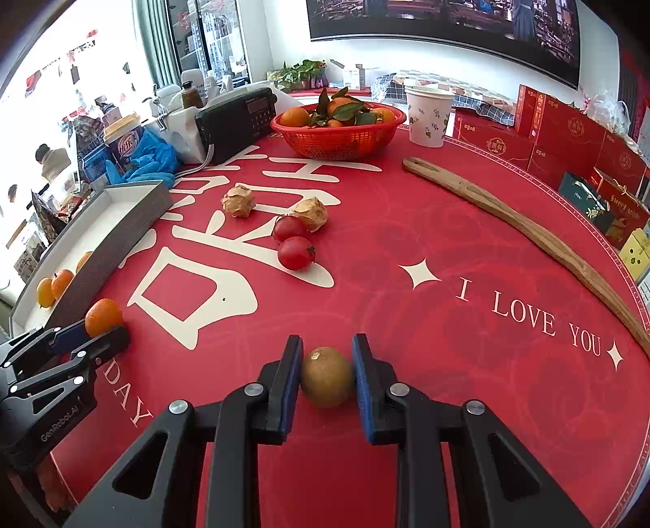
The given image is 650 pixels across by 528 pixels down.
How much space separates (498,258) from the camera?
6.32 inches

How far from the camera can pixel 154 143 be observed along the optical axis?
31.0 centimetres

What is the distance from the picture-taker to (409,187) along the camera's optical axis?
0.748 ft

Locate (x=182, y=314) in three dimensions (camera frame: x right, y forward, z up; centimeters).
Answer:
(-10.1, 15.3, -2.6)

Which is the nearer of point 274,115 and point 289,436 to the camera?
point 289,436

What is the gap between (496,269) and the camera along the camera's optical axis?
15.4 centimetres

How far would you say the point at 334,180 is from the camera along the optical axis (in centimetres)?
24.4

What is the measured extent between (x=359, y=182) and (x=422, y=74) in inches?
61.59

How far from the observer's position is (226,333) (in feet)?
0.47

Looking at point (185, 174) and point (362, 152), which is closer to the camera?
point (362, 152)

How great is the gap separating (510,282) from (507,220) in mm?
77

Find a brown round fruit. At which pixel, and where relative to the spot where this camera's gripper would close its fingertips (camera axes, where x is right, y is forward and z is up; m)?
(326, 381), offset (-0.002, -0.033, -0.006)

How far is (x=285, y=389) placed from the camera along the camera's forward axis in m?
0.08

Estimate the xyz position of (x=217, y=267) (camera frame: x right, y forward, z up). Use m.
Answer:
(-0.085, 0.179, 0.008)

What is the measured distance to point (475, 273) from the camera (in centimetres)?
15.4

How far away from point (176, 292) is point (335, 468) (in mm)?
161

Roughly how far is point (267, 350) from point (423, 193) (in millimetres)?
196

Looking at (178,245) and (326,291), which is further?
(178,245)
